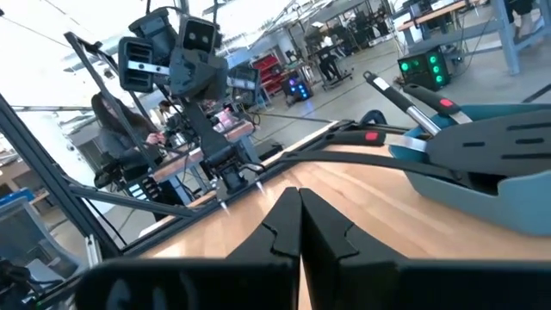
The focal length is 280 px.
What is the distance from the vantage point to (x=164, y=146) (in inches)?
82.22

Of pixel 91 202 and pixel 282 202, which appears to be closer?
pixel 282 202

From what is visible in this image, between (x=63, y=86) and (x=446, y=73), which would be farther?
(x=63, y=86)

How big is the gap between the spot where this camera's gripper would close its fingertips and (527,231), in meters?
0.29

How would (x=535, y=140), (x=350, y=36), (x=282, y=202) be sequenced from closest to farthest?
(x=282, y=202) → (x=535, y=140) → (x=350, y=36)

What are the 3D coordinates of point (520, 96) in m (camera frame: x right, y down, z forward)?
(1.924, -0.456, 2.169)

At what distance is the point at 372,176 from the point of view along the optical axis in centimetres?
51.7

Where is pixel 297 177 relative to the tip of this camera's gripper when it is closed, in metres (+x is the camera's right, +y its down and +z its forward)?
(0.045, 0.038, 0.572)

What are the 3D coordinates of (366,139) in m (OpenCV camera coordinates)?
(0.139, -0.023, 0.425)

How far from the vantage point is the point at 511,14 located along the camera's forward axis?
270.5cm

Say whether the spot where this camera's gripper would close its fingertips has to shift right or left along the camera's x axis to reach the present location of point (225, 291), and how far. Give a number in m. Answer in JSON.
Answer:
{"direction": "left", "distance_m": 0.017}

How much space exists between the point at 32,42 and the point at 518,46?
6.31 metres

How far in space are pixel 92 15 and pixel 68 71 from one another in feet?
3.16

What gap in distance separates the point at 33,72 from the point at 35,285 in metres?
4.93

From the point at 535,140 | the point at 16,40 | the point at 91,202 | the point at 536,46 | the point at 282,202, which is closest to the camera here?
the point at 282,202

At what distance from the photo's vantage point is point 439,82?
323.5 centimetres

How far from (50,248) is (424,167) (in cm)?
225.4

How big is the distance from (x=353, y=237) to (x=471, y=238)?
309 mm

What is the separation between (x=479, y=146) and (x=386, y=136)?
117 mm

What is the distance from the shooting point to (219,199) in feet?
2.38

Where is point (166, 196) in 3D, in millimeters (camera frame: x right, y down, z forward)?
(-787, 309, 2037)

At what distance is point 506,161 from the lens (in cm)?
30.0

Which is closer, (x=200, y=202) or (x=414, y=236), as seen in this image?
(x=414, y=236)

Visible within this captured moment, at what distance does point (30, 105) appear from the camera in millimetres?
4241

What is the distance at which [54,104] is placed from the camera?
4384 mm

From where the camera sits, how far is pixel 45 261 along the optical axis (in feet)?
5.64

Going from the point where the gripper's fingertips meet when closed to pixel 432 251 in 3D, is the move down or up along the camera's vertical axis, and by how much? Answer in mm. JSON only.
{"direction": "down", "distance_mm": 89}
